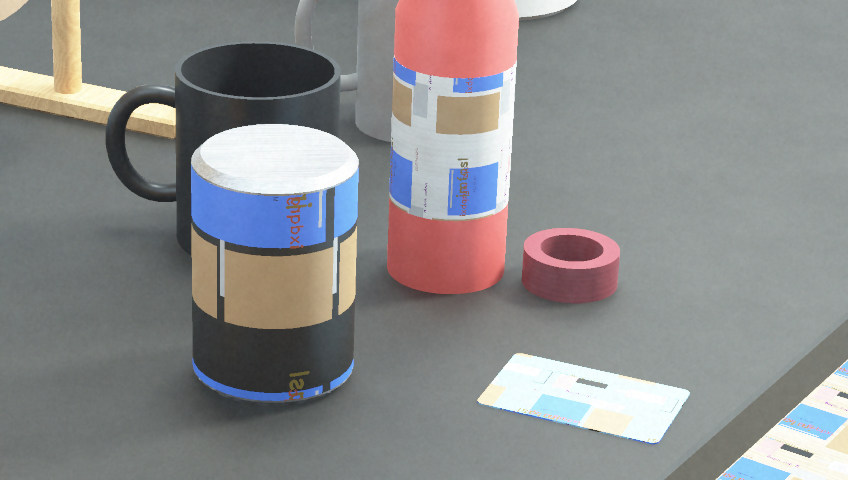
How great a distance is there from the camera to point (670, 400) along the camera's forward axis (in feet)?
3.328

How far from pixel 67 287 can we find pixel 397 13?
0.213 metres

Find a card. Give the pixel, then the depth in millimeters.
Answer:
(585, 398), 1013 millimeters

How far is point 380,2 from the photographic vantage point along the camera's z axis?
1.254 metres

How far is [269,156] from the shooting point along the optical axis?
0.976 metres

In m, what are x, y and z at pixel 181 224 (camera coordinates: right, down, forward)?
(-0.125, -0.008, 1.139)

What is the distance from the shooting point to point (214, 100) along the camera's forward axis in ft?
3.576

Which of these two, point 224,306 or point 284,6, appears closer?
point 224,306

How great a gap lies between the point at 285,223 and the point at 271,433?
95 millimetres

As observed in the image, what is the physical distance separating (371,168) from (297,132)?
0.813 ft

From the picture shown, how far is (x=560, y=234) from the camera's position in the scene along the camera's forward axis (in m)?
1.132

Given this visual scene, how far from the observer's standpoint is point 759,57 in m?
1.439

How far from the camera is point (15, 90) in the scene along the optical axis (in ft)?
4.291

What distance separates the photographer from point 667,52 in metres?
1.441

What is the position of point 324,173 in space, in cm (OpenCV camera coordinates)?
(-4.3, -2.9, 96.1)

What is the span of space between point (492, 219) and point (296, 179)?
0.172m

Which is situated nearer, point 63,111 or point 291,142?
point 291,142

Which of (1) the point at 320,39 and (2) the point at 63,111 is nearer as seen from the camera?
(2) the point at 63,111
